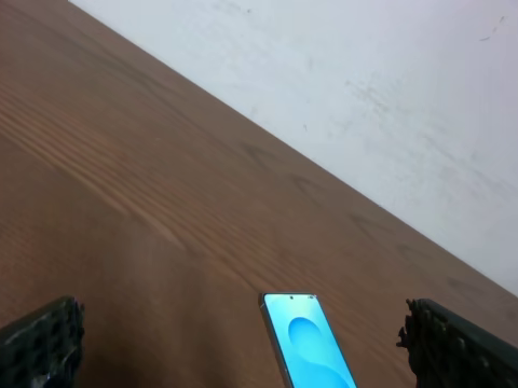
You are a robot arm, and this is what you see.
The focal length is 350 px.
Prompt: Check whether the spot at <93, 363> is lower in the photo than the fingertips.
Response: Yes.

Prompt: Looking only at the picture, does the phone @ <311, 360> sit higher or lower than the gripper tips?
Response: In the picture, the phone @ <311, 360> appears lower than the gripper tips.

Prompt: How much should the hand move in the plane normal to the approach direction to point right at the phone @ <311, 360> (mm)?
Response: Move 58 mm right and 182 mm down.

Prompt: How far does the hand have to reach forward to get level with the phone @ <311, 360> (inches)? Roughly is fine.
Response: About 5 in along the axis.

